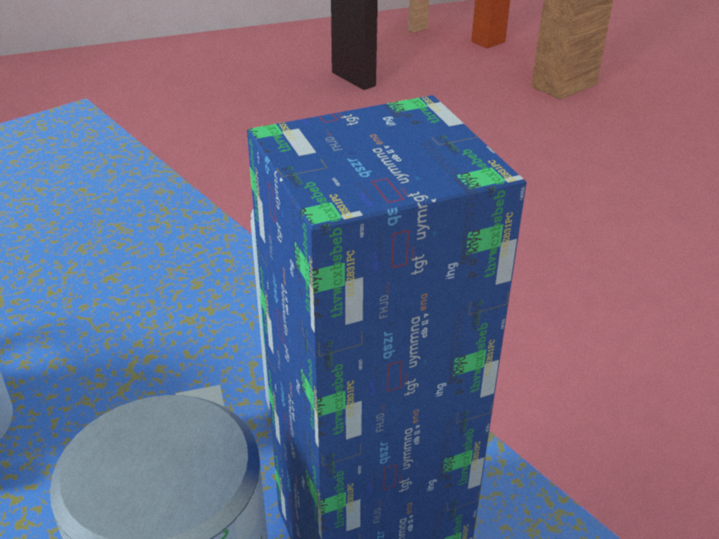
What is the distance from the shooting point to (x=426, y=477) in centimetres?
33.4

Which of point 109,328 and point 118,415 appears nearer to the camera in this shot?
point 118,415

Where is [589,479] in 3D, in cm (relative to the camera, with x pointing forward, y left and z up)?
(150.7, -41.3, -37.7)

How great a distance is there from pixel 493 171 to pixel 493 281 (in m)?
0.039

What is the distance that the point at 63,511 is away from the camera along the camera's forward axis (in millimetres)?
285

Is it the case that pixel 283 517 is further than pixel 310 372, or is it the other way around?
pixel 283 517

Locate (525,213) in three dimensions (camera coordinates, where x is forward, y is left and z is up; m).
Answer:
(2.188, -0.433, 0.147)

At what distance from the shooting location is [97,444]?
30.7cm

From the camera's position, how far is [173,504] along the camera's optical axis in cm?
28.6

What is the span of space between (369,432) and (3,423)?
0.807 ft

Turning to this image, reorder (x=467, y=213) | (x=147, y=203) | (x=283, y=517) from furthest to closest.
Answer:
(x=147, y=203) → (x=283, y=517) → (x=467, y=213)

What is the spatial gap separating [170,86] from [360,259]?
2.660m

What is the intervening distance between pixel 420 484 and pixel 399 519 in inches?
0.80

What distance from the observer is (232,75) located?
9.318 feet

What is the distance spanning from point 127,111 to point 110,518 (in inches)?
98.26

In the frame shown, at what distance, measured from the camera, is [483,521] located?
411 millimetres

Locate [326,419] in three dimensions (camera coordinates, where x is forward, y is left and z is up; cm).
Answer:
(29.0, 1.2, -5.2)

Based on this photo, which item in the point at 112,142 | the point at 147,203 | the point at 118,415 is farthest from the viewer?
the point at 112,142

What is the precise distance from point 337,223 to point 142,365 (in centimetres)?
29.0

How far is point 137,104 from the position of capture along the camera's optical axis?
2662 millimetres

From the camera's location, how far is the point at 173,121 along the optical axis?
8.445 feet

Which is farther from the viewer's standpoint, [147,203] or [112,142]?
[112,142]

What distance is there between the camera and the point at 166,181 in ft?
2.164
